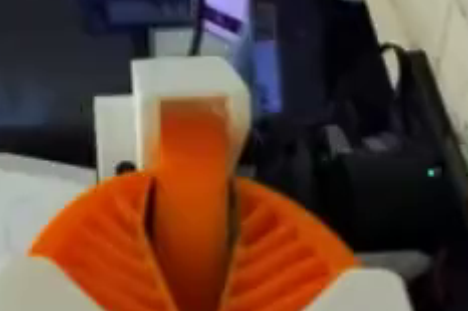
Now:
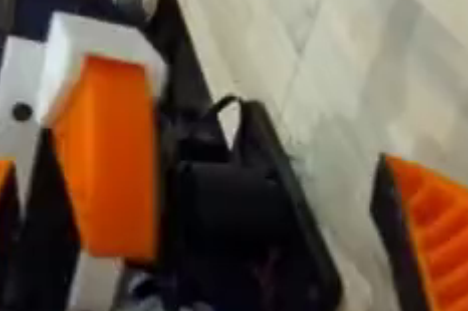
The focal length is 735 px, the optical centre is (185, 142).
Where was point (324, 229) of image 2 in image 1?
out of view
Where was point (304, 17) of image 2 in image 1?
out of view
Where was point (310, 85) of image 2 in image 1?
out of view
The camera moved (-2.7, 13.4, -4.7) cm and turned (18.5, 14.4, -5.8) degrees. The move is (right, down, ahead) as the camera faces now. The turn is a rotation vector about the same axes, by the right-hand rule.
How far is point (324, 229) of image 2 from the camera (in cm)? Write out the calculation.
In image 1: out of view, so can't triangulate
Estimated depth ≈ 42.5 cm
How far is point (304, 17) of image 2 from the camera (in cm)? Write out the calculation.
In image 1: out of view, so can't triangulate
Estimated depth ≈ 46.9 cm
